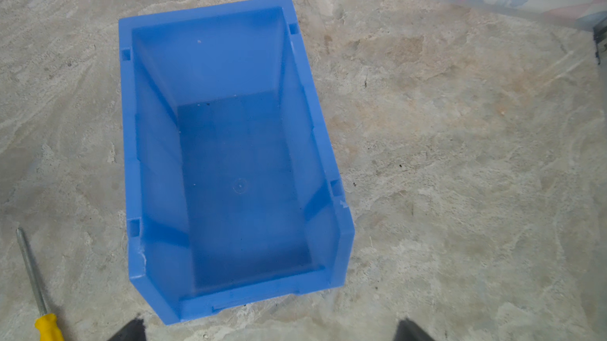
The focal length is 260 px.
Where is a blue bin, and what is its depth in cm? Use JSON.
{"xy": [240, 224], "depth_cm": 29.0}
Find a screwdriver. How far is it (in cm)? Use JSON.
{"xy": [52, 340], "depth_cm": 25.0}
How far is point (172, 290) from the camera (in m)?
0.213
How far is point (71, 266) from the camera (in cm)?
27.8
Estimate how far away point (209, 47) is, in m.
0.256
